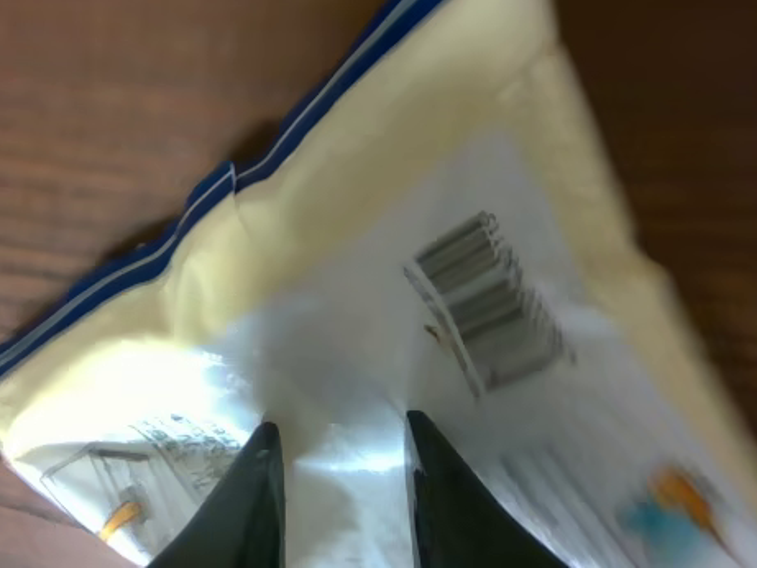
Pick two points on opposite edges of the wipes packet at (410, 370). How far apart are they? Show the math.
Actual size ≈ 14.7 cm
Endpoints: (85, 528), (644, 258)
Size in pixels = √((644 - 85)² + (528 - 258)²) = 621 px
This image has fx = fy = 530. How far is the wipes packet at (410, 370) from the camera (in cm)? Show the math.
Distance = focal length × actual size / size in pixels = 530 × 14.7 / 621 = 12.5 cm
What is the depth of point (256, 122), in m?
0.12
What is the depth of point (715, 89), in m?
0.11
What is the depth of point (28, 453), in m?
0.13
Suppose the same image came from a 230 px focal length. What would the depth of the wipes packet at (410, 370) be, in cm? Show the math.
Distance = focal length × actual size / size in pixels = 230 × 14.7 / 621 = 5.4 cm
